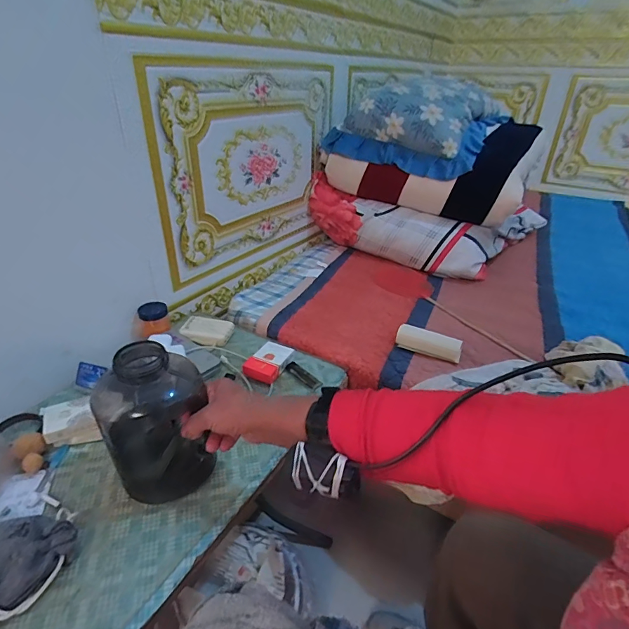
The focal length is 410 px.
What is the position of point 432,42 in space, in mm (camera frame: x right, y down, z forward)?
(500, -1157, 1724)

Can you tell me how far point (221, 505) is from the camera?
519 millimetres

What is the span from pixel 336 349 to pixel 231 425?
1.271 ft

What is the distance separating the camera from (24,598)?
41.8 cm

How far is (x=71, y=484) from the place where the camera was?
0.541m

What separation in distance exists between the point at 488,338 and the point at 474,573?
1.659ft

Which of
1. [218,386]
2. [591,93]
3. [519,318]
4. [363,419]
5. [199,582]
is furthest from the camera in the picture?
[591,93]

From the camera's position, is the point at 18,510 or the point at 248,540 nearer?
the point at 18,510

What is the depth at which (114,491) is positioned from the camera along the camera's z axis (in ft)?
1.756

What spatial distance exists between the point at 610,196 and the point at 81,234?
6.746 feet

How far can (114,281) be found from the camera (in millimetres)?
792

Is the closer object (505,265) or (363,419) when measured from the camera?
(363,419)

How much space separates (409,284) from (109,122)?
0.761 meters

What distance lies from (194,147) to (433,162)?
60.1cm

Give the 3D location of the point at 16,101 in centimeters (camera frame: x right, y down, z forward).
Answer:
(-44.9, -32.1, 61.1)

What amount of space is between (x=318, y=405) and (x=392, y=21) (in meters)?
1.494

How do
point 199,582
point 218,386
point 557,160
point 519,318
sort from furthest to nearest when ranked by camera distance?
point 557,160 > point 519,318 > point 199,582 > point 218,386

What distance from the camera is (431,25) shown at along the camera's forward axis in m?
1.697

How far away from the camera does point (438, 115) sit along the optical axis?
104.8 cm

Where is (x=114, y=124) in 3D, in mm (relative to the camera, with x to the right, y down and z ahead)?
(-339, -321, 685)

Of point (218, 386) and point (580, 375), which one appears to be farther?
point (580, 375)

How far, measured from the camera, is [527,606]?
0.467 m

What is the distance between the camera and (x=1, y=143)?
0.631 meters
